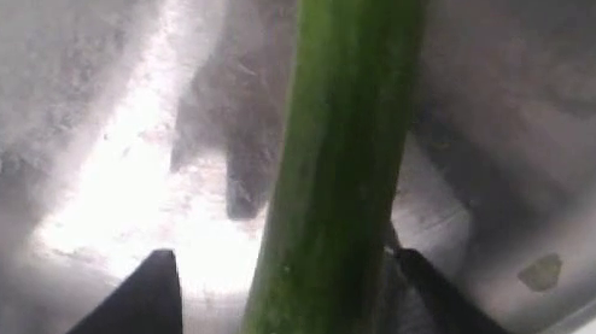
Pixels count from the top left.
closest to fingertips between the vegetable at (344, 150) and the plate at (50, 53): vegetable
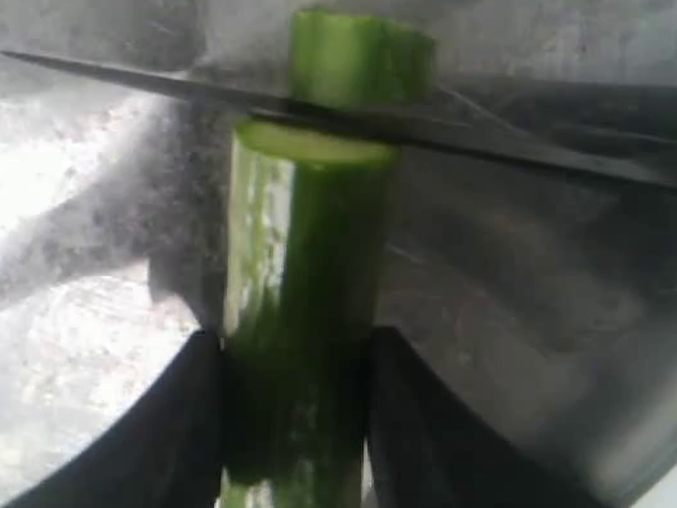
closest to fingertips between the green vegetable at (307, 273) and the steel plate at (31, 248): green vegetable
